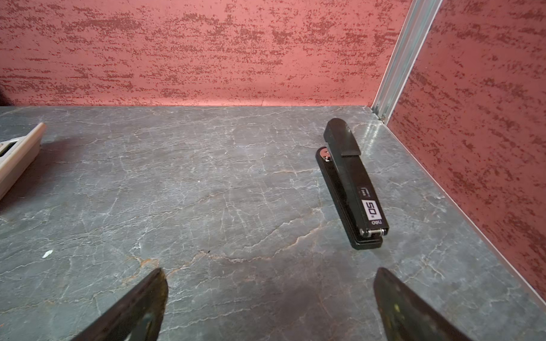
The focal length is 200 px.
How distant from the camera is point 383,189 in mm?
270

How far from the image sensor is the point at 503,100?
0.26 metres

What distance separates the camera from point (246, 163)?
0.961ft

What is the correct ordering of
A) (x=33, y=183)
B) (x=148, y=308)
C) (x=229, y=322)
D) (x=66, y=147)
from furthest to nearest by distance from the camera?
(x=66, y=147) → (x=33, y=183) → (x=229, y=322) → (x=148, y=308)

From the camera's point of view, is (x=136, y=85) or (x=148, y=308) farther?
(x=136, y=85)

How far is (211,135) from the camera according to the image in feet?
1.10

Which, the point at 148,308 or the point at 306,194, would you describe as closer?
the point at 148,308

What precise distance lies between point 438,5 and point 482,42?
0.355 ft

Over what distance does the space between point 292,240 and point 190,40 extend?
0.36 m

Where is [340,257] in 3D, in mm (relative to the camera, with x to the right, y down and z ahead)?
(68, 81, 204)

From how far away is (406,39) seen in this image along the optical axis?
1.233ft

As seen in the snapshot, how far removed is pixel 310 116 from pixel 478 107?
9.60 inches

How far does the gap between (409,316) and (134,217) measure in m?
0.25

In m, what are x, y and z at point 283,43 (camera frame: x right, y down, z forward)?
(0.020, -0.221, 0.371)

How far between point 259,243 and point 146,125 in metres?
0.29

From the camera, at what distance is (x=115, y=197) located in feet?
0.78

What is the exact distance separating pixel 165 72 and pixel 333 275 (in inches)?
16.76

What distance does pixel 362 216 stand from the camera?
19.9 centimetres

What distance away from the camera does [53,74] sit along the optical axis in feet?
1.23

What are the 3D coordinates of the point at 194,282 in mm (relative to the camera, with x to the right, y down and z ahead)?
(-70, 93, 181)

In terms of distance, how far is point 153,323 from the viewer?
3.23 inches

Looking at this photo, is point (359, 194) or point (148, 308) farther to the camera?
point (359, 194)

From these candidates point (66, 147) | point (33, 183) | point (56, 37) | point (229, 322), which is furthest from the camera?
point (56, 37)
